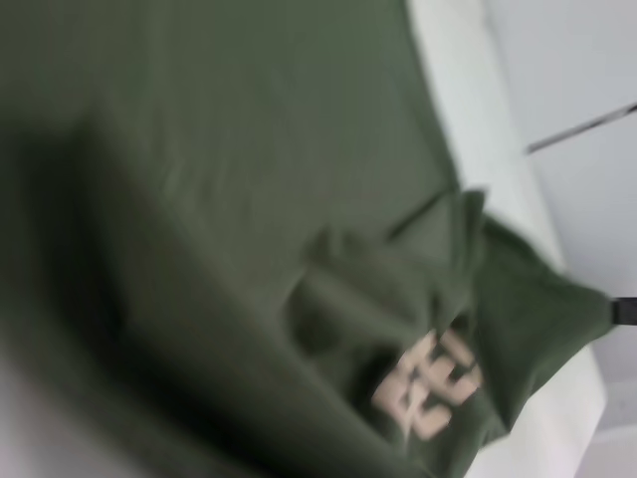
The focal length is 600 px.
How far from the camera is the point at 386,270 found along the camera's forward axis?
40.5 cm

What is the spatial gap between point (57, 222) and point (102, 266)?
0.02 m

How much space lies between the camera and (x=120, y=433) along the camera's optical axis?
0.21 m

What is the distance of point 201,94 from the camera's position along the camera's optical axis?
0.30 m

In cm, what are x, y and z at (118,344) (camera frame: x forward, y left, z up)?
(21.8, 6.9, -3.6)

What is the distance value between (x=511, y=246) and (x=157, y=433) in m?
0.50

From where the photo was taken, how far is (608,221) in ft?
2.92

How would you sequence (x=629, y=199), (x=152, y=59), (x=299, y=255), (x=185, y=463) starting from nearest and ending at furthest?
(x=185, y=463) < (x=152, y=59) < (x=299, y=255) < (x=629, y=199)

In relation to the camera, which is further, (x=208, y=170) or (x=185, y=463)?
(x=208, y=170)

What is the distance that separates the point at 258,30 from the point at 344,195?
0.380ft

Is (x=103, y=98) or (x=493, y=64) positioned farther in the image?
(x=493, y=64)

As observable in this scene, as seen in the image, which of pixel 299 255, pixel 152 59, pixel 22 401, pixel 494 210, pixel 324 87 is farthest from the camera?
pixel 494 210

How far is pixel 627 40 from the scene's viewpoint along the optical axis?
2.850ft

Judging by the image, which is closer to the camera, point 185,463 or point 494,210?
point 185,463

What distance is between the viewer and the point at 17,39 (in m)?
0.22

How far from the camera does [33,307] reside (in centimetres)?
19.6

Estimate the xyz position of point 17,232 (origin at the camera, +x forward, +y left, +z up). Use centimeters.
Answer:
(20.0, 9.6, 0.3)

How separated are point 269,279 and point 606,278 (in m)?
0.74

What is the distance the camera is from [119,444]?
0.21 meters

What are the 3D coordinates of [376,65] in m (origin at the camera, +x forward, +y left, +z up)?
(0.507, -0.054, 0.148)

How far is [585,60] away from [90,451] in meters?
0.91

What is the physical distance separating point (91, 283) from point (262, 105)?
0.17 metres

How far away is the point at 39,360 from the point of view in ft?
0.63
